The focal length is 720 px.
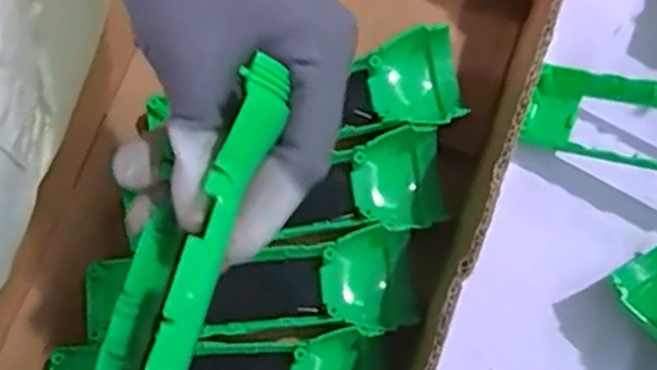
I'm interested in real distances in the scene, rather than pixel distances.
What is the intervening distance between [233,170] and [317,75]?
4.0cm

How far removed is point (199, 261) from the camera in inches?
8.80

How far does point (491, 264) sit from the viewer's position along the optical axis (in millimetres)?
351

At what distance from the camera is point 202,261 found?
0.735ft

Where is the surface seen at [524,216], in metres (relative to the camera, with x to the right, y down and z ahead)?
(0.098, 0.016, 0.356)

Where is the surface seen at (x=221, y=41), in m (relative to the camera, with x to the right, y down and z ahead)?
(-0.033, -0.045, 0.234)

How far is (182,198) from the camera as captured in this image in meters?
0.236

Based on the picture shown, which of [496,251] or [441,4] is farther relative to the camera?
[441,4]

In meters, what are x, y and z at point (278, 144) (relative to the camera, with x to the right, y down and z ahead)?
(-0.016, -0.013, 0.237)

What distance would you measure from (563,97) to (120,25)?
233mm

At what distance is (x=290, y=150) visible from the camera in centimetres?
23.5

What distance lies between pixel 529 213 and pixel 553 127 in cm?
4.4

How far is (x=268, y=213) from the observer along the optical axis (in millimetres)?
236

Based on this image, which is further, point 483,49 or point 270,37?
point 483,49

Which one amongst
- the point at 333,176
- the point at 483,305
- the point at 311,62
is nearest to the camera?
the point at 311,62

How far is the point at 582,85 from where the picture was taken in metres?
0.361

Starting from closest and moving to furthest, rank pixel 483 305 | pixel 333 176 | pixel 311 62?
pixel 311 62, pixel 483 305, pixel 333 176

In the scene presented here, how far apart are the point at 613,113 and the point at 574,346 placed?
0.123 meters

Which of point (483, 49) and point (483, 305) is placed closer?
point (483, 305)

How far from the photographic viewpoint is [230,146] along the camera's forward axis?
0.223 meters

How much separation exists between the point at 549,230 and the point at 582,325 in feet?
0.159

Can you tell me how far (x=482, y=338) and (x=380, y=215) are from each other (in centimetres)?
7.8

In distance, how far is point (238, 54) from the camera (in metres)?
0.234
